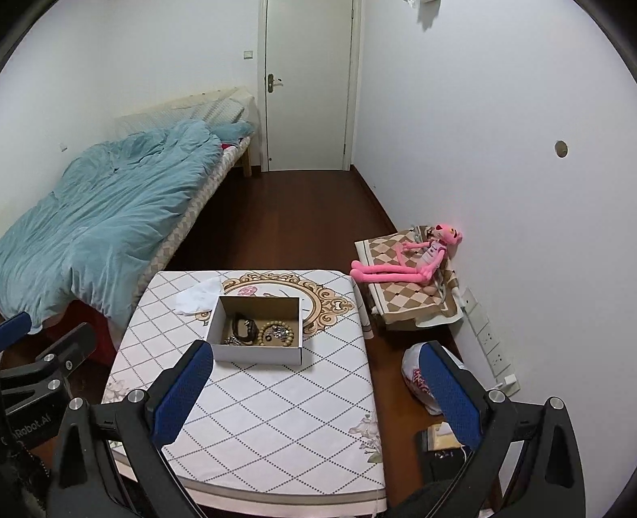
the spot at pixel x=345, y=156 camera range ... 245.9 cm
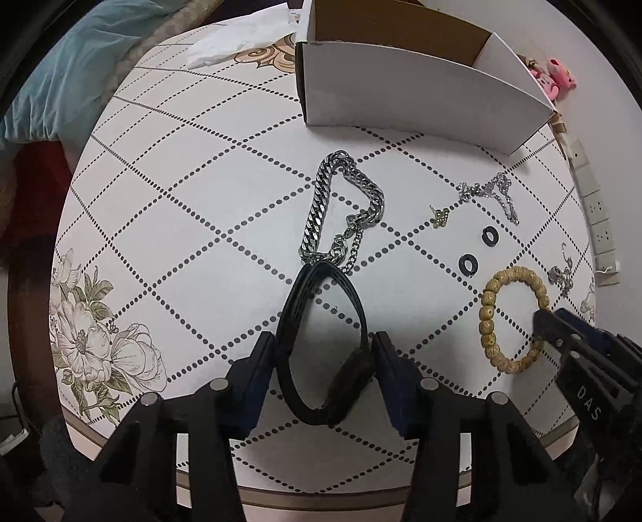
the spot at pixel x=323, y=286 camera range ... 13.4 cm
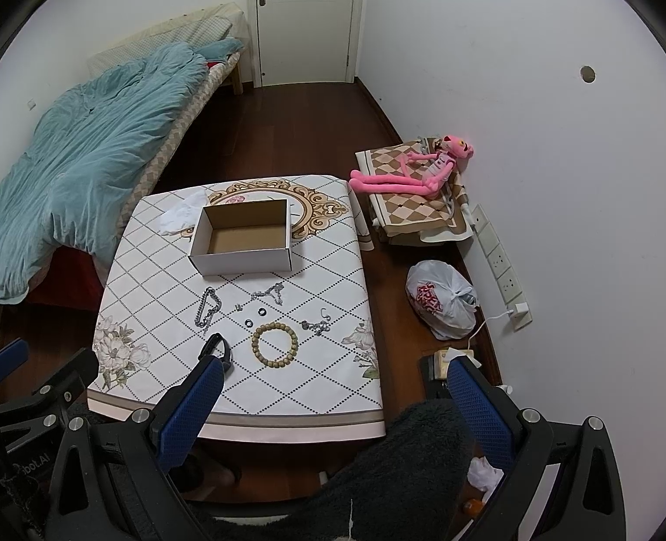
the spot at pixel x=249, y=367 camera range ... 39.5 cm
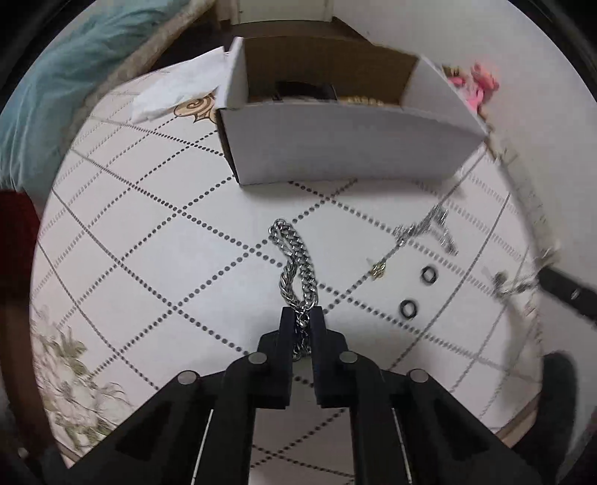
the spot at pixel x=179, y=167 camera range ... 15.9 cm
